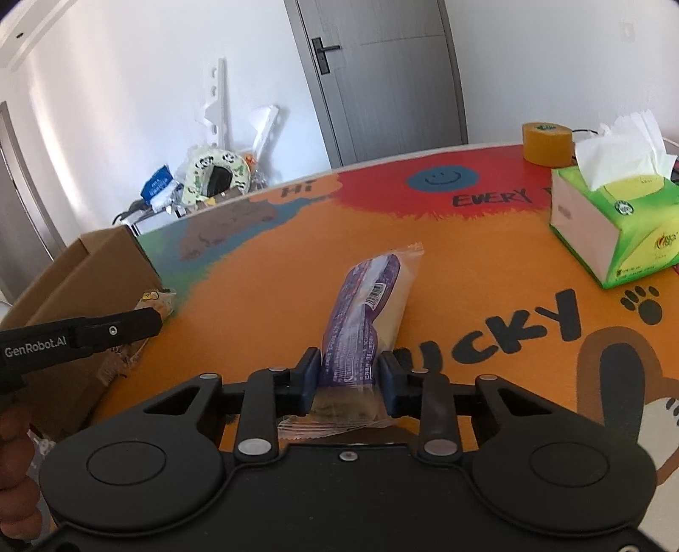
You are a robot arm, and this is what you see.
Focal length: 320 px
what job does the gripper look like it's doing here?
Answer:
Handling a packaged snack
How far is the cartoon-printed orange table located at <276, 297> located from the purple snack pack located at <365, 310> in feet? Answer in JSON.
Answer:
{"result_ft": 0.5}
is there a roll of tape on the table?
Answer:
Yes, a yellowish-brown roll sits near the far edge.
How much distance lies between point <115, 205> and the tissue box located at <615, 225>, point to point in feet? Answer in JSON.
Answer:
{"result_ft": 8.9}
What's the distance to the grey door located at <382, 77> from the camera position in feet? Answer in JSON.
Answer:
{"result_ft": 5.0}
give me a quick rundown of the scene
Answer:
A black gripper has a purple and clear plastic packet between its fingers over a painted orange table. A cardboard box and part of another GenRobot.AI device are on the left, with a green tissue box and a roll of tape on the right. Behind the table are white walls, a grey door and a pile of assorted items.
